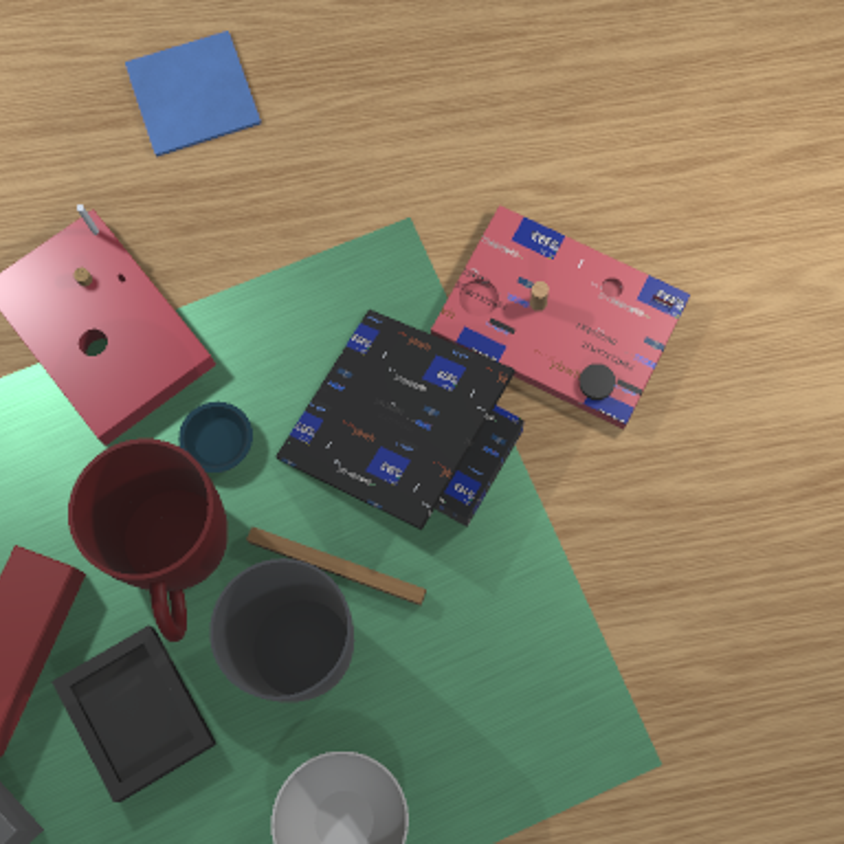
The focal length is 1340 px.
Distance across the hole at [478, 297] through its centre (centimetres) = 2.8 cm
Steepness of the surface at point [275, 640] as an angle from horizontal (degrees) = 0 degrees
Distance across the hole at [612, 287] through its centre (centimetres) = 1.6 cm
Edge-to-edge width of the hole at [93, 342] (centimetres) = 2.0 cm
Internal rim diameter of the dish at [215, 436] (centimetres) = 4.4 cm
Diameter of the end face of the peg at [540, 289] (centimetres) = 1.2 cm
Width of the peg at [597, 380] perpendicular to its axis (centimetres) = 2.5 cm
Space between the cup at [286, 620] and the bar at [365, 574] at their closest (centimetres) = 1.9 cm
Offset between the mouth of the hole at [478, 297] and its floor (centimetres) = 0.6 cm
